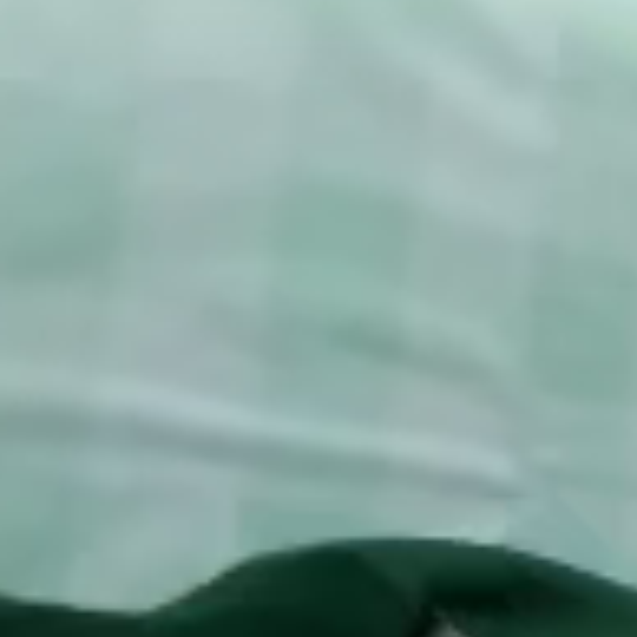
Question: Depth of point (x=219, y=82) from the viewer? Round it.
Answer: Around 0.37 metres.

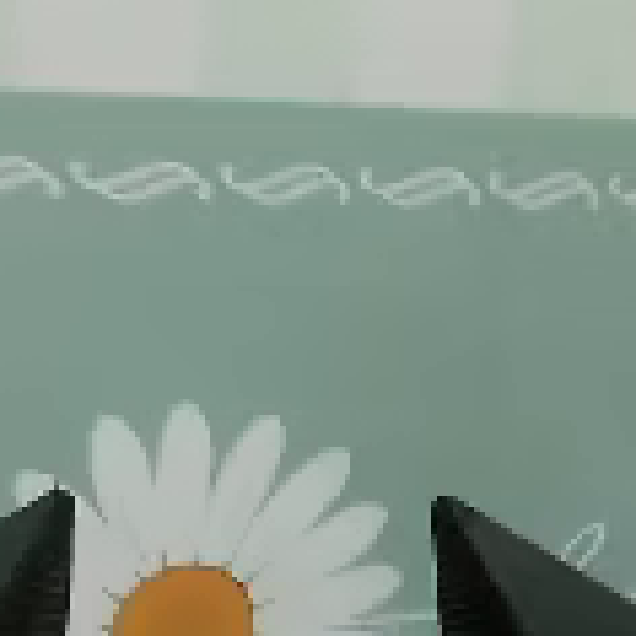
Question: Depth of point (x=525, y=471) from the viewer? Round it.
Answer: Around 0.35 metres.

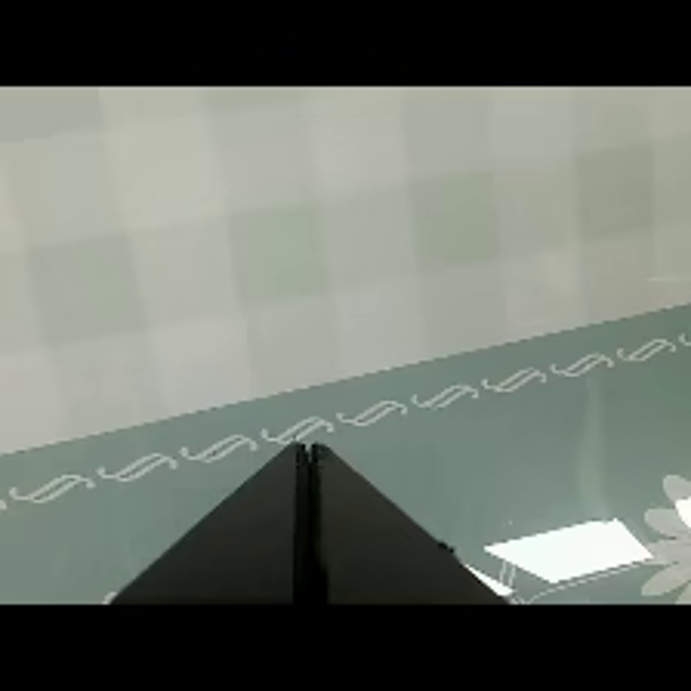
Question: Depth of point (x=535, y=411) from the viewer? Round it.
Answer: Around 0.36 metres.

